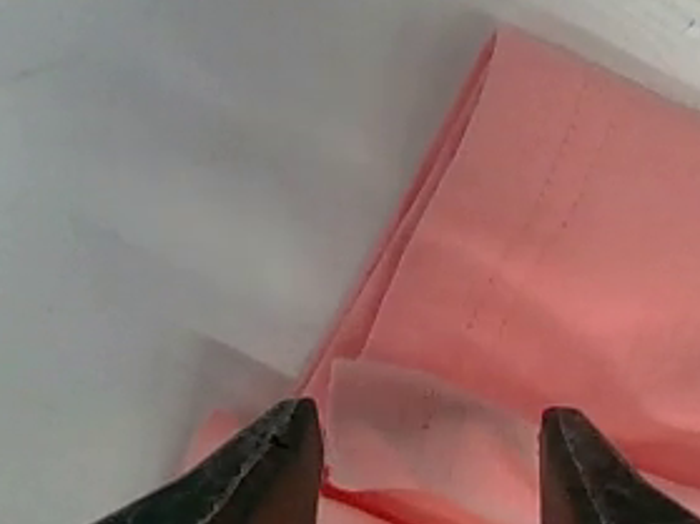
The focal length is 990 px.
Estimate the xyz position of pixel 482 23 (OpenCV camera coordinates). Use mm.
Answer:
(25, -44, 181)

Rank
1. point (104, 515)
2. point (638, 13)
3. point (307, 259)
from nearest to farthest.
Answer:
point (638, 13), point (307, 259), point (104, 515)

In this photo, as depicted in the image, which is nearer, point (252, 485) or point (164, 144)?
point (252, 485)

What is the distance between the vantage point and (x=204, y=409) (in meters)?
0.215

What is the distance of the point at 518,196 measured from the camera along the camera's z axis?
0.184m

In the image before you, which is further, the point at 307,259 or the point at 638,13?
the point at 307,259

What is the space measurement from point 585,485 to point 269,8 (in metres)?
0.115

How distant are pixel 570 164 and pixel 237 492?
0.102 metres

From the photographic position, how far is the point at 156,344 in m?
0.211

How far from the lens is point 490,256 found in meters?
0.188

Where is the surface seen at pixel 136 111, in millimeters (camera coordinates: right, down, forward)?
(-40, -28, 195)

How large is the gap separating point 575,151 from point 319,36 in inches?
2.04

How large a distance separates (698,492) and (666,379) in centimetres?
2.8

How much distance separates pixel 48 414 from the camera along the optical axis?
22.0cm

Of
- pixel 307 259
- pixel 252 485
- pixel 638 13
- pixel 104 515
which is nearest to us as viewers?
pixel 252 485

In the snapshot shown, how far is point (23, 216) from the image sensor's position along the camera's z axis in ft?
0.673

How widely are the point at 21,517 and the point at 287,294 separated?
8.5cm

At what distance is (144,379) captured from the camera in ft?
0.702

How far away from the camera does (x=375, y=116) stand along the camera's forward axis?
0.189 meters

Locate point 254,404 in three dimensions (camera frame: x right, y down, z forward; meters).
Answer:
(-0.020, 0.031, 0.213)

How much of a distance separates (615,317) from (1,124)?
4.92 inches

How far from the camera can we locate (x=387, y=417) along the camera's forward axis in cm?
19.9

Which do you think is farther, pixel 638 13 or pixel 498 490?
pixel 498 490
